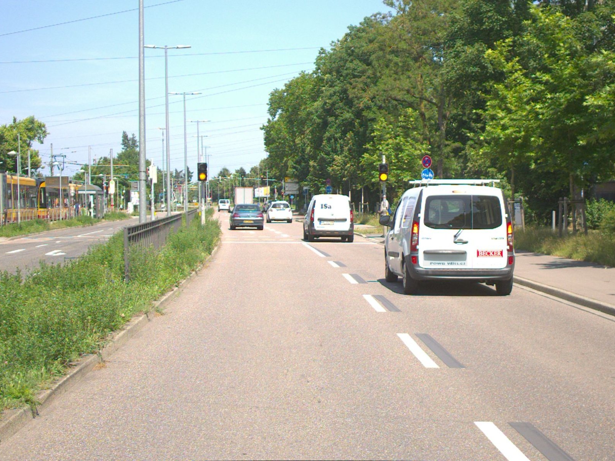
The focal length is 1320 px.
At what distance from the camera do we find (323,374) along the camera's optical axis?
11639mm

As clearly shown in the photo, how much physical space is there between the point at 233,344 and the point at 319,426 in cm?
494

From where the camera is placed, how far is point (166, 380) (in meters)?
11.1

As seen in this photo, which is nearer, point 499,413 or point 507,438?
point 507,438

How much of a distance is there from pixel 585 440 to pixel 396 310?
9.64m

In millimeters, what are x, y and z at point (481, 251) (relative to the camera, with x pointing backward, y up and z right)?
(-20313, -316, 2672)

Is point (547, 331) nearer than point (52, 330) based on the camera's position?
No

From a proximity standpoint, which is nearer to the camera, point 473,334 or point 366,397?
point 366,397

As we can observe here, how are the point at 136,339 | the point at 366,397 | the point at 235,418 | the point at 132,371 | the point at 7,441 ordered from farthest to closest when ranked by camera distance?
1. the point at 136,339
2. the point at 132,371
3. the point at 366,397
4. the point at 235,418
5. the point at 7,441

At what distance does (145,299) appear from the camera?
54.3 ft

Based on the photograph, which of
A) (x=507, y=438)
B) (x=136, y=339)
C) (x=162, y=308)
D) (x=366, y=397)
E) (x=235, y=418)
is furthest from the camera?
(x=162, y=308)

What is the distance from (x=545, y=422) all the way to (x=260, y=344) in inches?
205

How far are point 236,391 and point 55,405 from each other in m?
1.69

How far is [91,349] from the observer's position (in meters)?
11.8

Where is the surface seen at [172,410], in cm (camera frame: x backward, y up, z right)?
(-962, -130, -98)

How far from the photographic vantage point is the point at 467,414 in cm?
953

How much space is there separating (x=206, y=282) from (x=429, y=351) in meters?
10.7

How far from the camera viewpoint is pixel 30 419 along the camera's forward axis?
8647mm

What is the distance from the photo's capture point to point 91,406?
9719 mm

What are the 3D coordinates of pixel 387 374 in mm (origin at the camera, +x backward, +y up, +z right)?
(-11656, -1267, 710)

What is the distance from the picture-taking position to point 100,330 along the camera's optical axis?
1176 cm

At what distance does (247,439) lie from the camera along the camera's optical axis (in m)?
8.40

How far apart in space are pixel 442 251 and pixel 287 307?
3.13m
